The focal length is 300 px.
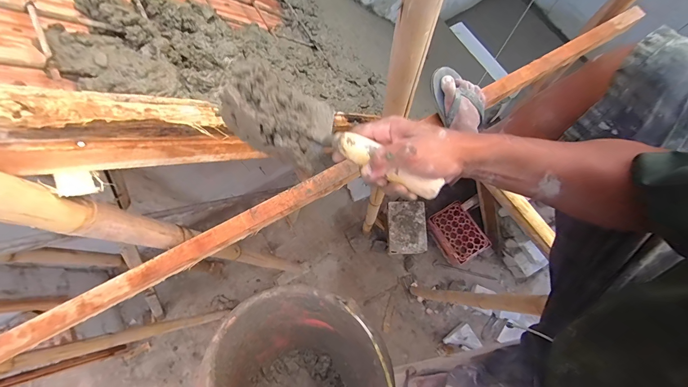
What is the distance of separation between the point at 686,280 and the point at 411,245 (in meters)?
2.37

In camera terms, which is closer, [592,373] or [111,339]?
[592,373]

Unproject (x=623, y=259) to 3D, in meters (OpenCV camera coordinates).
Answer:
(0.381, 0.091, 0.411)

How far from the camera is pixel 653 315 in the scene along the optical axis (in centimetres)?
25.5

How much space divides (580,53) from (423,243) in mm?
1909

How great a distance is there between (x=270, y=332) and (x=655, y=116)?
2.304ft

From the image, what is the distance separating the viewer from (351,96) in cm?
89.5

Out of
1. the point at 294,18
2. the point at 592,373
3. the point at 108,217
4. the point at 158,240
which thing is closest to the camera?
the point at 592,373

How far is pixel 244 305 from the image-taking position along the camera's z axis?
55.0cm

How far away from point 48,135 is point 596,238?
2.545ft

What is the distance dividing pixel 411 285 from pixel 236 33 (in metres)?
2.49

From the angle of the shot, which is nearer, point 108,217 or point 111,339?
point 108,217

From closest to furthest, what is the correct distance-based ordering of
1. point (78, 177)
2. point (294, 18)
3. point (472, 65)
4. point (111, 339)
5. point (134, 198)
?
point (78, 177) → point (294, 18) → point (111, 339) → point (472, 65) → point (134, 198)

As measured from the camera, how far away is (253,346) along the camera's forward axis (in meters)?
0.63

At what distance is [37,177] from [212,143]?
0.24m

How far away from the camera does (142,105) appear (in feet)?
1.47

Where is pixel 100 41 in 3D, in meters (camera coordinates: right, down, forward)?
(-0.406, -0.253, 0.501)

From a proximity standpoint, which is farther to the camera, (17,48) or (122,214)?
(122,214)

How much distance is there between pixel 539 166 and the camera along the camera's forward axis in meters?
0.32

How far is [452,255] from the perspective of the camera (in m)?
2.65

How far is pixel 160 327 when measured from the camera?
1758mm

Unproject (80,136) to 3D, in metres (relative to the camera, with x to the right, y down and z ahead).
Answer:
(-0.363, -0.079, 0.415)

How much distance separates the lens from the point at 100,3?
52.4 centimetres
